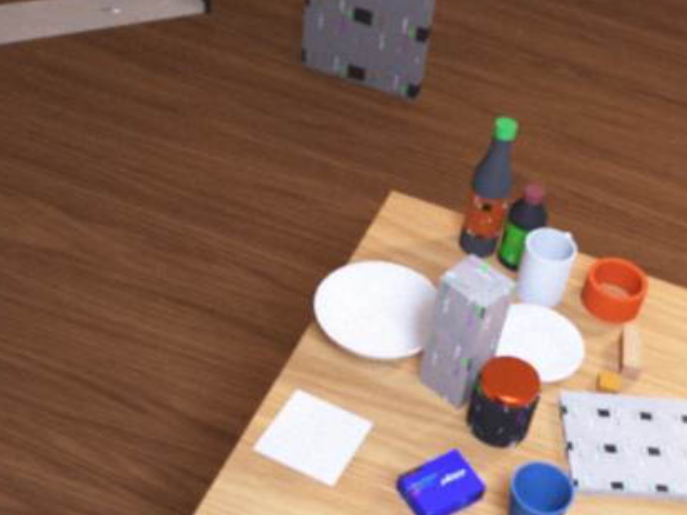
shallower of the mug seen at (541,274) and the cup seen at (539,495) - the cup
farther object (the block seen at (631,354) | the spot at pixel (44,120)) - the spot at pixel (44,120)
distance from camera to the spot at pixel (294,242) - 2.52 m
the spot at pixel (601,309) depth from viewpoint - 1.51 m
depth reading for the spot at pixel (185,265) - 2.43 m
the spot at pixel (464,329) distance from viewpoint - 1.28 m
